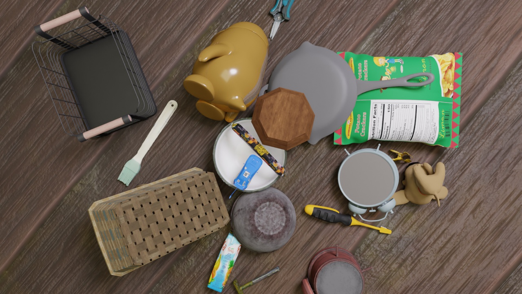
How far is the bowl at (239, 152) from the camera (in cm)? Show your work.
Opposite edges: (219, 133), (272, 184)
Real size ≈ 15.9 cm
Size in the image = sqrt((272 - 219)^2 + (184 - 133)^2) = 74 px
Focal length ≈ 370 px
Depth = focal length * real size / size in the image = 370 * 15.9 / 74 = 79.5 cm
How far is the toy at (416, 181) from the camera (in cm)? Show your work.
Opposite edges: (392, 195), (446, 195)
Real size ≈ 11.4 cm
Size in the image = 446 - 392 = 54 px
Depth = focal length * real size / size in the image = 370 * 11.4 / 54 = 78.1 cm
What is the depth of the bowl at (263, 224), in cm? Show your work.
Opposite edges: (230, 219), (296, 219)
Real size ≈ 13.7 cm
Size in the image = 296 - 230 = 66 px
Depth = focal length * real size / size in the image = 370 * 13.7 / 66 = 76.8 cm
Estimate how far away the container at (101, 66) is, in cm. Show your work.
Opposite edges: (66, 13), (113, 131)
Real size ≈ 26.5 cm
Size in the image = sqrt((113 - 66)^2 + (131 - 13)^2) = 127 px
Depth = focal length * real size / size in the image = 370 * 26.5 / 127 = 77.2 cm
